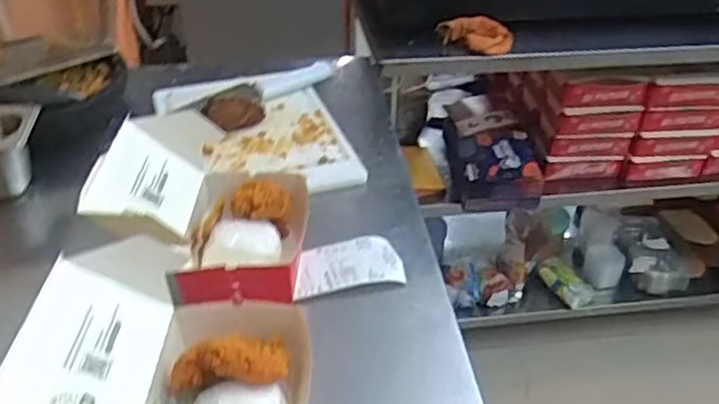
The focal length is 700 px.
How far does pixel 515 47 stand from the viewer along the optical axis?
1327 mm

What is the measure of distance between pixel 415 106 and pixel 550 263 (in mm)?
564

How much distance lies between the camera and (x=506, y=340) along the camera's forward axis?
1.830 meters

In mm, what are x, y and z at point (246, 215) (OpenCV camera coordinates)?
(-128, 15, 799)

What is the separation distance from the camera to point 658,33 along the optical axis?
53.88 inches

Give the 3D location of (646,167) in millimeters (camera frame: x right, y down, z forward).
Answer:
(645, -77, 1582)

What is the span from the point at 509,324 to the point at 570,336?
0.597ft

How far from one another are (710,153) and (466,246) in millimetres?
816

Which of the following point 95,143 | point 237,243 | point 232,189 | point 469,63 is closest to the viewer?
point 237,243

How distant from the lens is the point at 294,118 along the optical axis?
1.059 m

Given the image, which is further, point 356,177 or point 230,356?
point 356,177

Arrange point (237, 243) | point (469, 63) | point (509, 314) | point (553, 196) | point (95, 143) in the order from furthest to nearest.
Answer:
1. point (509, 314)
2. point (553, 196)
3. point (469, 63)
4. point (95, 143)
5. point (237, 243)

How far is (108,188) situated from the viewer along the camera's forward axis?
70.8cm

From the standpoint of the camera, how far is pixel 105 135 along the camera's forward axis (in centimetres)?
104.8

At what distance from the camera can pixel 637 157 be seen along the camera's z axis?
157.0 centimetres

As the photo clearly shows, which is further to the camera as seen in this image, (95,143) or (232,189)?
(95,143)

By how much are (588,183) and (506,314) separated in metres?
0.407

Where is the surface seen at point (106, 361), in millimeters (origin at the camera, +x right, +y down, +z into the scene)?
(-210, 132, 584)

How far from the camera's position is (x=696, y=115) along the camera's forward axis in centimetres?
152.0

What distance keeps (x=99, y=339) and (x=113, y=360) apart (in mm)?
23

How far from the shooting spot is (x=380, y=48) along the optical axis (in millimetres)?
1337

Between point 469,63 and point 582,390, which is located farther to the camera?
point 582,390

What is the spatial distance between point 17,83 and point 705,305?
1.681 meters
